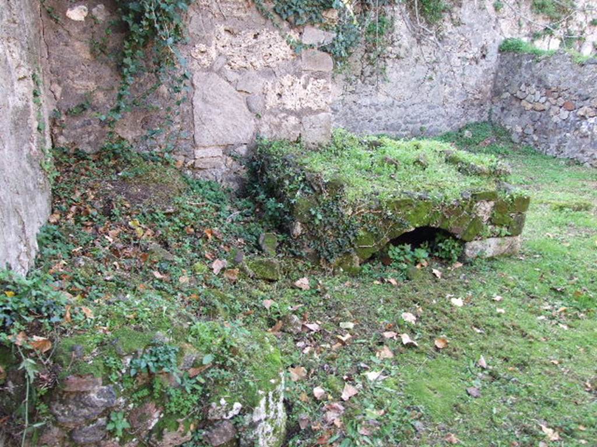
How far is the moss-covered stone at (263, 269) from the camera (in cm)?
408.6
